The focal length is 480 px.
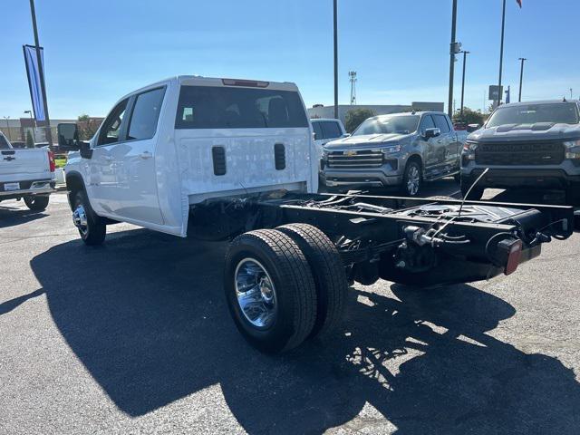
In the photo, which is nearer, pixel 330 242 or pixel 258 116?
pixel 330 242

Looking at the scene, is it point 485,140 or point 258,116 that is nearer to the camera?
point 258,116

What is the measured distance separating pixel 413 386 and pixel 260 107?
3784 mm

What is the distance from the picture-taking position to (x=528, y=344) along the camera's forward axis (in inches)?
141

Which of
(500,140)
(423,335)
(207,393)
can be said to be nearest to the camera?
(207,393)

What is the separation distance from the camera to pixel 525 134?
27.1 feet

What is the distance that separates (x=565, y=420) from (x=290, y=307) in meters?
1.71

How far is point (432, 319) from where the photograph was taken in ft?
13.5

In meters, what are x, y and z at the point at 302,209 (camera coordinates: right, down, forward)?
(0.11, -0.07, 4.32)

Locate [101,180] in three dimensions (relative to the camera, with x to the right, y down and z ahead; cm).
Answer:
(-255, -50, 649)

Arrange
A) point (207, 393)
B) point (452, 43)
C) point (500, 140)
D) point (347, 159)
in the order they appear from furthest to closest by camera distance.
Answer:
point (452, 43) > point (347, 159) > point (500, 140) > point (207, 393)

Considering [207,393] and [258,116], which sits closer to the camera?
[207,393]

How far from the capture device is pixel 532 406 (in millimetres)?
2805

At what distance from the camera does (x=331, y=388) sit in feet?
10.1

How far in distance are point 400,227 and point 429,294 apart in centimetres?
145

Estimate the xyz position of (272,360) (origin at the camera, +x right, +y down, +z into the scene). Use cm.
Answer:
(-13, 105, 352)

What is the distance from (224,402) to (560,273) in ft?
13.3

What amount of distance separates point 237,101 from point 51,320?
301 centimetres

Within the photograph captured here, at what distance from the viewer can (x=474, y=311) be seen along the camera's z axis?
14.0ft

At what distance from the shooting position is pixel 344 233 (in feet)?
12.8

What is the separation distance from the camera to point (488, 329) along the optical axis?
389 cm

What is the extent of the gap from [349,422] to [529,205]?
230 centimetres

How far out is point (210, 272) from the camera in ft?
19.1
